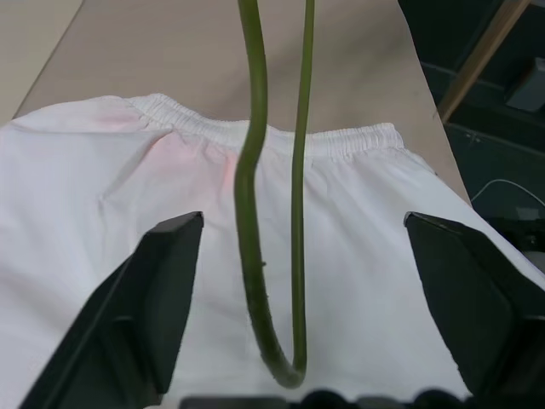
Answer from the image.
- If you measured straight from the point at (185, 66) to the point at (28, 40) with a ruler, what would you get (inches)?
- About 6.5 inches
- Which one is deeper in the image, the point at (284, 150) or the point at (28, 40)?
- The point at (28, 40)
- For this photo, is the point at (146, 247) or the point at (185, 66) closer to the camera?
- The point at (146, 247)
